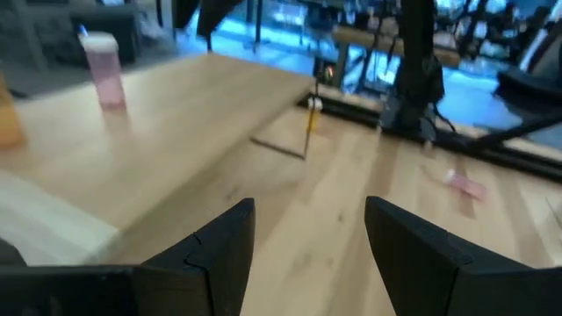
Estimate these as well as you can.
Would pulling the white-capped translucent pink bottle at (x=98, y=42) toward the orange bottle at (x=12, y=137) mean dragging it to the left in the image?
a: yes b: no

a

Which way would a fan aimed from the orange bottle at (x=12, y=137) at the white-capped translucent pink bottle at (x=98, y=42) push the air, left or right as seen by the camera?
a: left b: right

b

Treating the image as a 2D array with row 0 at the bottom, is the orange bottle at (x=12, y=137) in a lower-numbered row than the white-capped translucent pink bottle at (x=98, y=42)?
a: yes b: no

a

